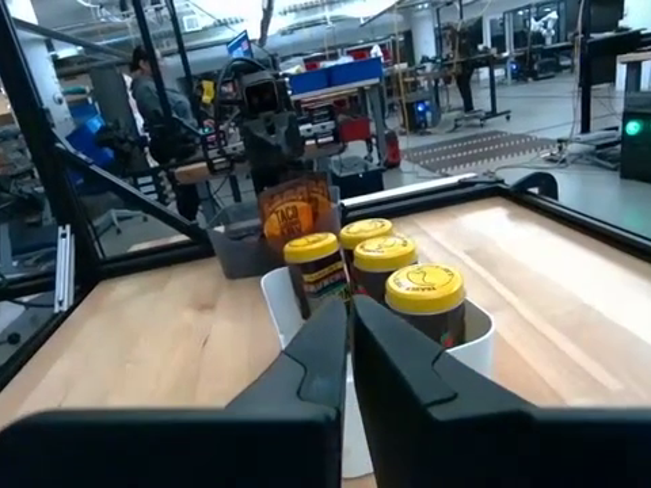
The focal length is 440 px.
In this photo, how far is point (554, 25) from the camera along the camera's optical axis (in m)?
4.53

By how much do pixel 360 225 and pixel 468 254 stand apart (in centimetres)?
22.7

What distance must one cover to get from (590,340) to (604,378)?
4.9cm

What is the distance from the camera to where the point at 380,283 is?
34.1 centimetres

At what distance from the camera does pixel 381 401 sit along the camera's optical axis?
77mm

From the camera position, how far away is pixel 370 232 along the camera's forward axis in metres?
0.38

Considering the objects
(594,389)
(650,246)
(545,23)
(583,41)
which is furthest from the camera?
(545,23)

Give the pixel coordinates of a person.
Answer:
(149,84)

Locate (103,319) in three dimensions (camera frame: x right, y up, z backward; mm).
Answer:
(-297, -101, -572)

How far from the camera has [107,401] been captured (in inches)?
15.76

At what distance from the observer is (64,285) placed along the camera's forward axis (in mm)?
655

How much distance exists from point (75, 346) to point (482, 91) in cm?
552.2

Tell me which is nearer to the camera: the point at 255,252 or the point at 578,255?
the point at 578,255

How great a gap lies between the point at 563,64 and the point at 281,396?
5836 millimetres

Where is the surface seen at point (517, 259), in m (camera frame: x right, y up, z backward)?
(0.226, -0.018, -0.534)

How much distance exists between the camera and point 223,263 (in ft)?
2.04

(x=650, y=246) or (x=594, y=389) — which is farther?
(x=650, y=246)

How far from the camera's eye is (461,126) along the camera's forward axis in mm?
5181
